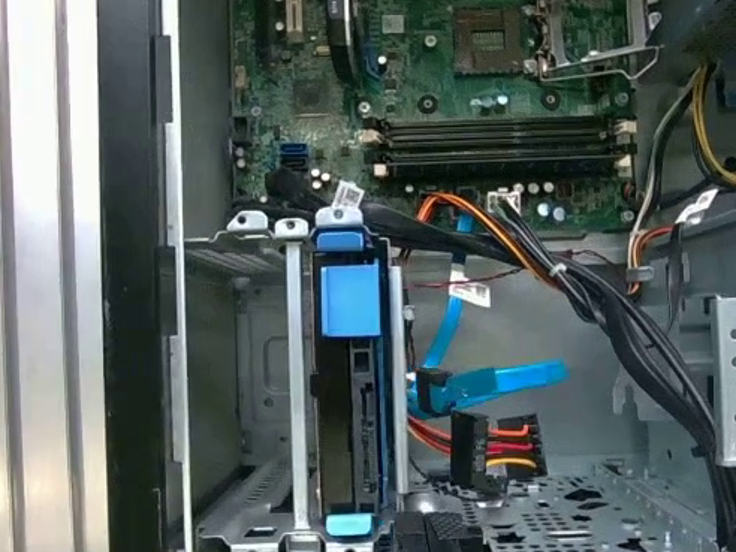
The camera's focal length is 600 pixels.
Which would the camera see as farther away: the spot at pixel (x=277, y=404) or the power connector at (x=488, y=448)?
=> The spot at pixel (x=277, y=404)
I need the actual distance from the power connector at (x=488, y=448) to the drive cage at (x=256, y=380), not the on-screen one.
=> 20.3 centimeters
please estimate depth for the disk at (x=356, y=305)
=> 21.9 centimeters
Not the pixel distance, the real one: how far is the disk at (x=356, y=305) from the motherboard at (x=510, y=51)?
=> 22.8 centimeters
